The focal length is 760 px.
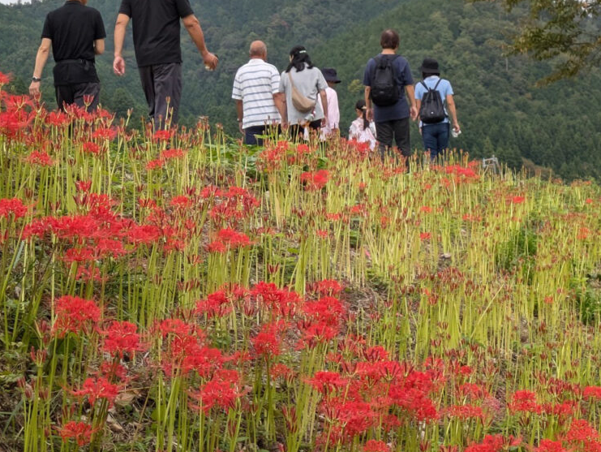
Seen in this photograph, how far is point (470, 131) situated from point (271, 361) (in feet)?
181

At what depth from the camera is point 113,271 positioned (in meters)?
4.13

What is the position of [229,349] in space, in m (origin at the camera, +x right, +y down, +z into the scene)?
(-0.38, 0.65, 4.00)

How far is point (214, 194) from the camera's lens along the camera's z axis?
4.70m

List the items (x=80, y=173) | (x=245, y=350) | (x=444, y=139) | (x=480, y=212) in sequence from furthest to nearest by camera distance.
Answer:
(x=444, y=139)
(x=480, y=212)
(x=80, y=173)
(x=245, y=350)

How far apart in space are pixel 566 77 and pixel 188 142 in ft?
62.0

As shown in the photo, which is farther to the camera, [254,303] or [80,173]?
[80,173]

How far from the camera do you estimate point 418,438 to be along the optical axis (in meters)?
3.13

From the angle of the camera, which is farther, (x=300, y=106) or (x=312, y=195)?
(x=300, y=106)

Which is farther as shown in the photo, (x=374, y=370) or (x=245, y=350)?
(x=245, y=350)

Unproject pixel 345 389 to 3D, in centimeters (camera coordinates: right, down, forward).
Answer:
(15, 53, 249)

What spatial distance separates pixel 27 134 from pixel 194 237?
3.68 ft

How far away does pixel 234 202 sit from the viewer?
4683 millimetres

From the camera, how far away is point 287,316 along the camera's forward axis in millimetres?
3046

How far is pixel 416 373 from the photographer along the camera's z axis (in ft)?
9.15

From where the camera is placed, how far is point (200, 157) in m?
6.59

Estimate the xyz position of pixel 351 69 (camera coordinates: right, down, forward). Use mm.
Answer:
(4683, -14408, 70199)

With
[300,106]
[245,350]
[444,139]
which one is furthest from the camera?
[444,139]

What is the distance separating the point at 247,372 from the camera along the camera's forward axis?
11.5ft

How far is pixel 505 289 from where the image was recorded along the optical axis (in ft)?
18.2

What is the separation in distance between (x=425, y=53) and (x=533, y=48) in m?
50.3

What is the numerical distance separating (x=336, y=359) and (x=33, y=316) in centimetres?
142

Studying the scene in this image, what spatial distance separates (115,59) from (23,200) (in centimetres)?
456
